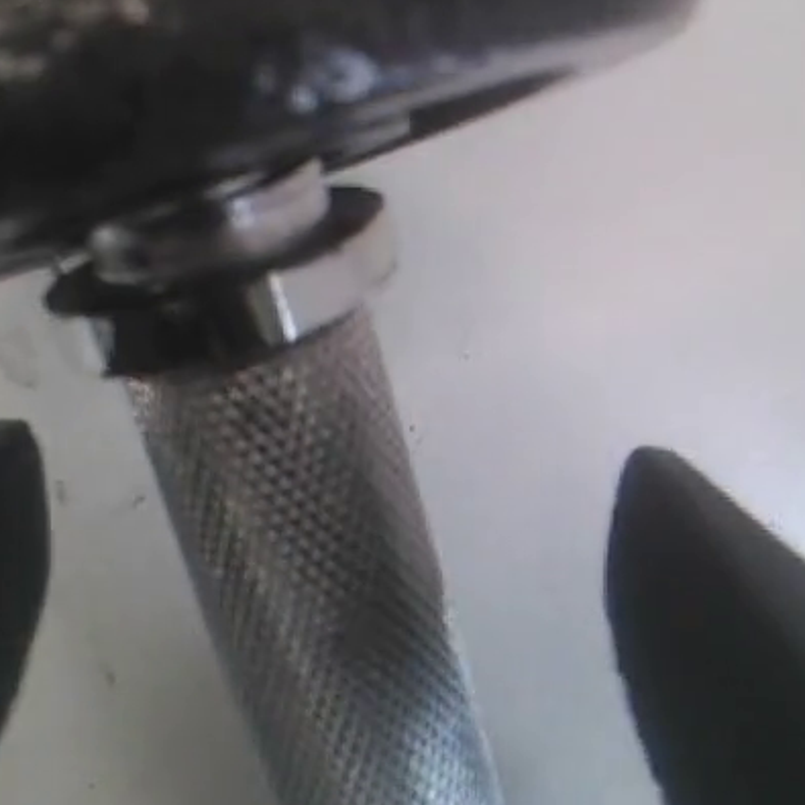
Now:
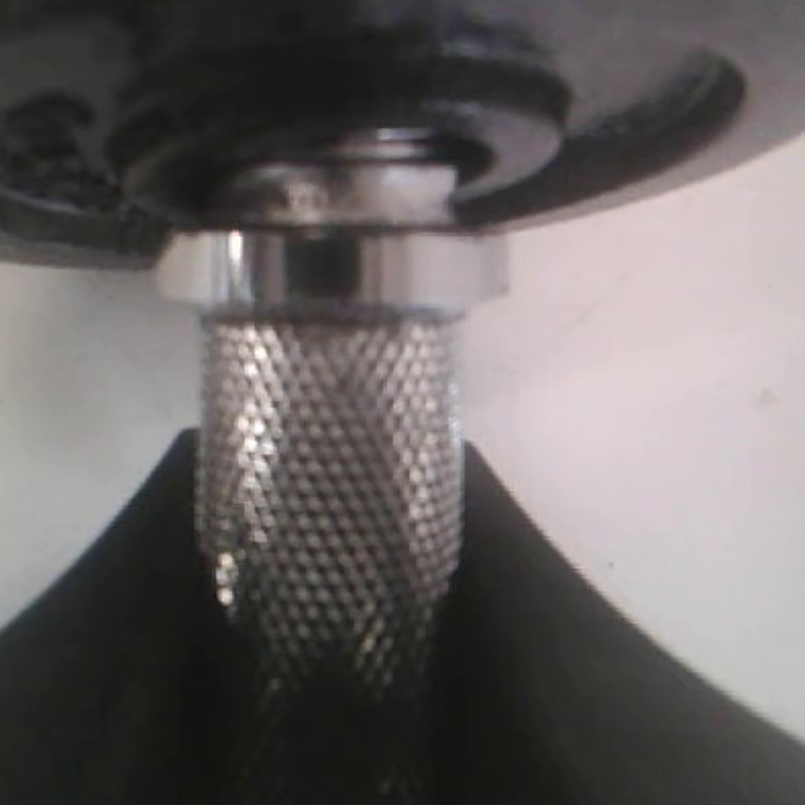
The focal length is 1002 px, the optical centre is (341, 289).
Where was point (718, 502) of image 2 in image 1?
out of view
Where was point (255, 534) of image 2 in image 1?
moved
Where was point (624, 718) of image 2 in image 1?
on the gripper
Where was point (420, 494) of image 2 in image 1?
moved
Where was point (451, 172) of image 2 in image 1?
moved
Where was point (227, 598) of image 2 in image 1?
moved
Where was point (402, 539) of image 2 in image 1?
moved
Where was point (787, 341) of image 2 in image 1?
out of view
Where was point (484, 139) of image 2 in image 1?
moved
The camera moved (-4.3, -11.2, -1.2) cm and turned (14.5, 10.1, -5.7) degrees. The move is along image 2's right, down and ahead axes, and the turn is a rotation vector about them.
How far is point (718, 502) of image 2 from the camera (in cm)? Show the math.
Match in image 1: out of view, so can't triangulate
Depth by eye ≈ 19.3 cm
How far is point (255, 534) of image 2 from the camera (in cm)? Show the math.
Match in image 1: it moved, so can't triangulate
Depth by eye ≈ 8.0 cm
